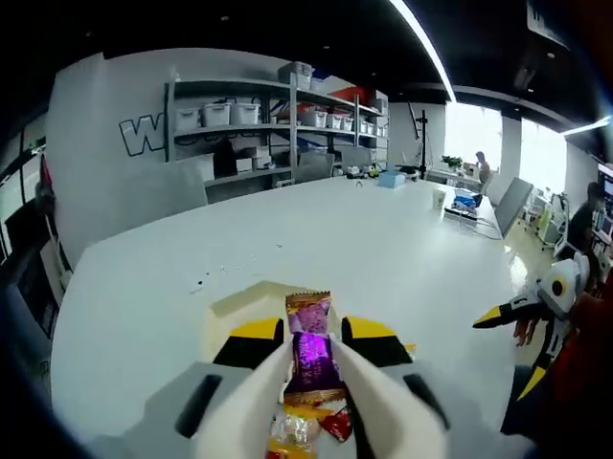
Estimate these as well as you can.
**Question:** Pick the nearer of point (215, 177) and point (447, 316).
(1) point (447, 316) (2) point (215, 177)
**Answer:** (1) point (447, 316)

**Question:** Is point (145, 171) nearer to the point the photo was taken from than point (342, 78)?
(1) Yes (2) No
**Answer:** (1) Yes

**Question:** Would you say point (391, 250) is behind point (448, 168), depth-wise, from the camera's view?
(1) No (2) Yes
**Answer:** (1) No

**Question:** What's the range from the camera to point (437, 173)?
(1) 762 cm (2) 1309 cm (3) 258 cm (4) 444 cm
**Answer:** (3) 258 cm

